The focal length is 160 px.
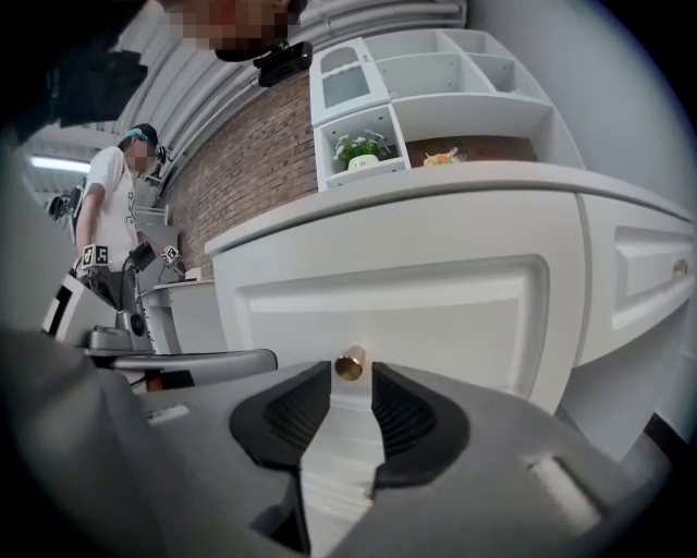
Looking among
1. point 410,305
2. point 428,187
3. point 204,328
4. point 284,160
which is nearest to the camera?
point 428,187

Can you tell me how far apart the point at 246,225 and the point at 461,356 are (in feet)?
0.73

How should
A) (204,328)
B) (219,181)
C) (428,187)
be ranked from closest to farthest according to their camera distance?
1. (428,187)
2. (204,328)
3. (219,181)

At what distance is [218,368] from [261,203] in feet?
3.83

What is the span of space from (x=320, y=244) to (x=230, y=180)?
1566 millimetres

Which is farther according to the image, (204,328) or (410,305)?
(204,328)

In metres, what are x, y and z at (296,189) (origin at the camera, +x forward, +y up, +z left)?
(0.873, 0.534, 0.310)

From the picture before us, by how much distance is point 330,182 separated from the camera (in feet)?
1.61

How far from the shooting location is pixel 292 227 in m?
0.14

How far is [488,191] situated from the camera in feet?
0.25

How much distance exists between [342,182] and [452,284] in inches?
20.46

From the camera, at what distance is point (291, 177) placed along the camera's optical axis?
0.88 m

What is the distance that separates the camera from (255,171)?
0.97m

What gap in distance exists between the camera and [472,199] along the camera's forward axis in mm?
80

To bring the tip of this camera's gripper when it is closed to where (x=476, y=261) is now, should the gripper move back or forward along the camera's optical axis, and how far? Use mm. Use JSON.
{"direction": "back", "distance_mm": 18}

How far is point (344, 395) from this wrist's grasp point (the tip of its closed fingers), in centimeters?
6.3

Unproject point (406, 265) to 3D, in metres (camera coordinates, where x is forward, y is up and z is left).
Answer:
(0.108, 0.010, -0.039)

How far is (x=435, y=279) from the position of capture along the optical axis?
10.8 cm

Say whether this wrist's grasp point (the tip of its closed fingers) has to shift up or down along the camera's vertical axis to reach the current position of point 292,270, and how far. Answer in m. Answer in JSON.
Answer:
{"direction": "up", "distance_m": 0.060}

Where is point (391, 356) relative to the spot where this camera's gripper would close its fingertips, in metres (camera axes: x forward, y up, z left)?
(0.017, -0.009, -0.041)

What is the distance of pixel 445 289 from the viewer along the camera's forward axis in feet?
0.35

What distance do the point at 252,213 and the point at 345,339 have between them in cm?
121.2

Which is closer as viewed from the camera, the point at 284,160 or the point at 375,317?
the point at 375,317

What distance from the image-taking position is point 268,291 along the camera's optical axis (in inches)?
5.66

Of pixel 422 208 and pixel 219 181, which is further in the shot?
pixel 219 181

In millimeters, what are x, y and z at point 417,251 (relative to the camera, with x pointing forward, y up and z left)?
(96, 17, -42)

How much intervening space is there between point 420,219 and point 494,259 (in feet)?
0.21
